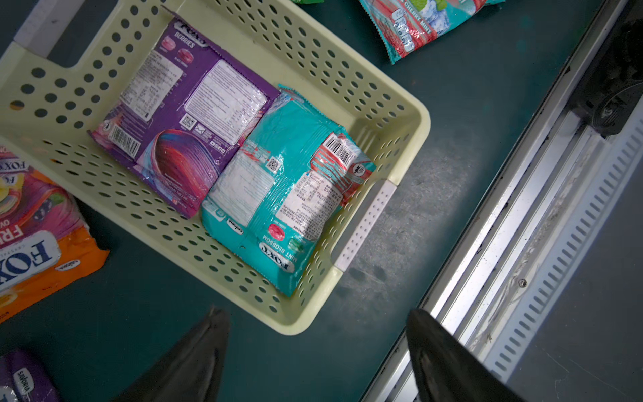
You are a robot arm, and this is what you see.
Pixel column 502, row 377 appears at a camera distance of 27.4 centimetres.
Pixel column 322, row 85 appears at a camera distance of 24.2 centimetres.
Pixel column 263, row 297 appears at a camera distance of 19.3 centimetres.
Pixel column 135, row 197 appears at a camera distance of 20.5 centimetres.
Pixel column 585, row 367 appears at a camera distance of 28.2 centimetres.
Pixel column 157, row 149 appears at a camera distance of 22.1 centimetres.
